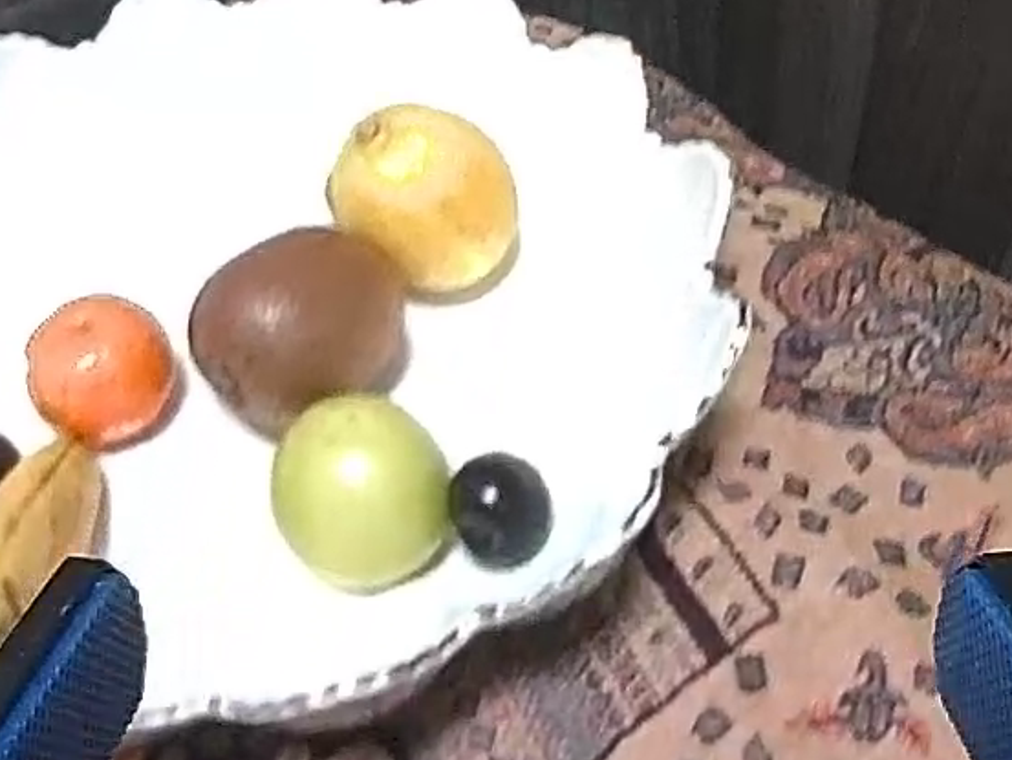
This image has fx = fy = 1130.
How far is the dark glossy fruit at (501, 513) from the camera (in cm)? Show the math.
Actual size ~ 2.8 cm
Edge pixels: (501, 455), (501, 568)
Size in pixels = 568 - 455 = 113 px
Depth = focal length * actual size / size in pixels = 1130 * 2.8 / 113 = 28.0 cm
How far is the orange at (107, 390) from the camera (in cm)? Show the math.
Actual size ~ 4.4 cm
Edge pixels: (74, 300), (127, 443)
Size in pixels = sqrt((127 - 74)**2 + (443 - 300)**2) = 153 px
Depth = focal length * actual size / size in pixels = 1130 * 4.4 / 153 = 32.5 cm
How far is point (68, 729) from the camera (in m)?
0.09
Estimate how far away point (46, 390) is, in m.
0.30
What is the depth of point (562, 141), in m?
0.36
